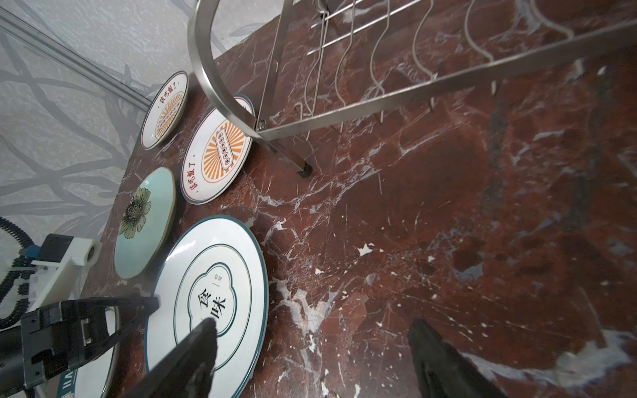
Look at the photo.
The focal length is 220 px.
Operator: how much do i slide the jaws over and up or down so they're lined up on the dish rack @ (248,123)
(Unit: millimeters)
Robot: Lining up the fingers on the dish rack @ (248,123) means moving them 55 millimetres left and 57 millimetres up.
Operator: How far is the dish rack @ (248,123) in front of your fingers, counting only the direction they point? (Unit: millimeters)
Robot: The forward offset of the dish rack @ (248,123) from the gripper's fingertips along the gripper's pointing direction is 135 millimetres.
